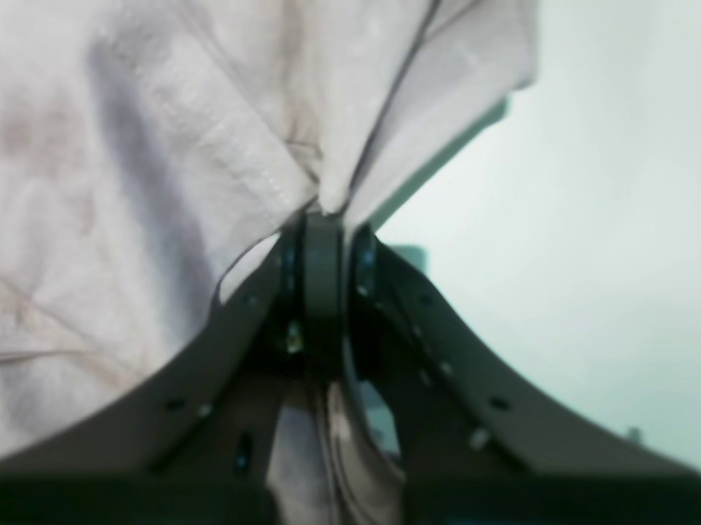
Please report the distance between the lens and the spot at (535, 340).
Answer: Close to 13.9 centimeters.
What's the camera depth reading for the spot at (662, 364)?
Answer: It's 13.0 centimeters away.
Which is nearest the camera out of the spot at (617, 348) and the spot at (534, 418)?
Answer: The nearer one is the spot at (534, 418).
Distance between the spot at (535, 340) and the spot at (607, 224) please
Answer: Somewhere around 4.6 centimeters.
what depth is the spot at (574, 391) at
Answer: I'd estimate 13.8 centimeters.
How far is the spot at (597, 329) from where the picture was taken?
Answer: 13.4 centimeters.
Roughly how far is the spot at (662, 364) from the spot at (617, 348) in the actual scene?
Answer: Roughly 1.5 centimeters.
